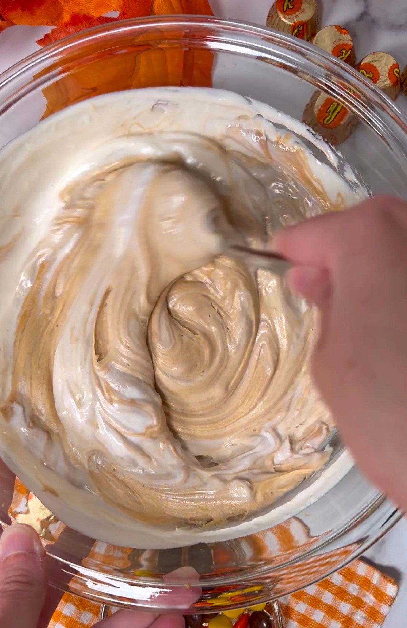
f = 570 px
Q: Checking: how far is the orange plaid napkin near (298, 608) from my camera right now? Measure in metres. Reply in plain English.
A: Somewhere near 0.324 meters.
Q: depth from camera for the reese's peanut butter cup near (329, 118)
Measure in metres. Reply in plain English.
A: 0.297 meters or so.
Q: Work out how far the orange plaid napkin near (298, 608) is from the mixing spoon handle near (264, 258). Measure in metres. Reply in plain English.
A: About 0.199 meters.
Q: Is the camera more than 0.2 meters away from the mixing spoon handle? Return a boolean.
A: True
